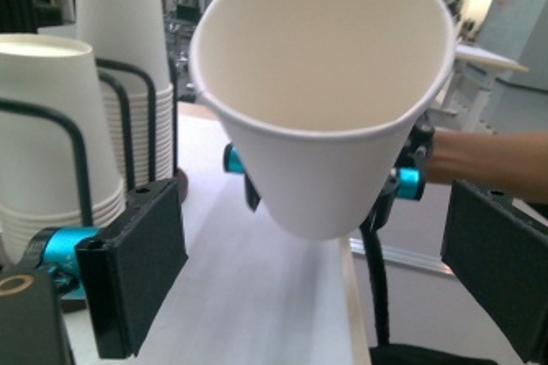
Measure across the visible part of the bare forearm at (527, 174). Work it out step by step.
Actual size ≈ 6.5 cm
Opposite edges: (527, 133), (527, 200)
Size in the image = 200 - 133 = 67 px
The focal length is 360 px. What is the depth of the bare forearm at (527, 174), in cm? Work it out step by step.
Distance = focal length * actual size / size in the image = 360 * 6.5 / 67 = 34.9 cm
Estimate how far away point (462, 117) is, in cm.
331.6
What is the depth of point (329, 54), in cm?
12.6
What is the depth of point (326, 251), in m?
0.321
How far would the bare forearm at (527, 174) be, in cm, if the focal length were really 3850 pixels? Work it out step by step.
Distance = focal length * actual size / size in the image = 3850 * 6.5 / 67 = 373.5 cm
